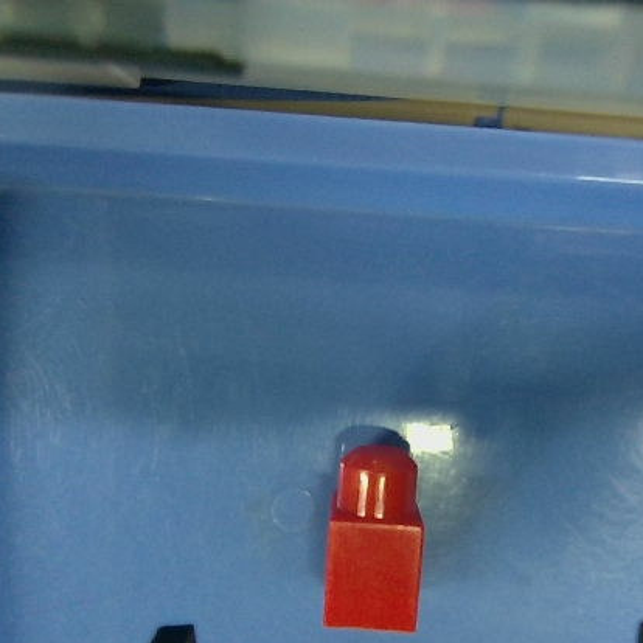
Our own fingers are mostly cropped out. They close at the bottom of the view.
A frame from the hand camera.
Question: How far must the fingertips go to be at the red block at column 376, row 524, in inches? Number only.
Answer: 2.8

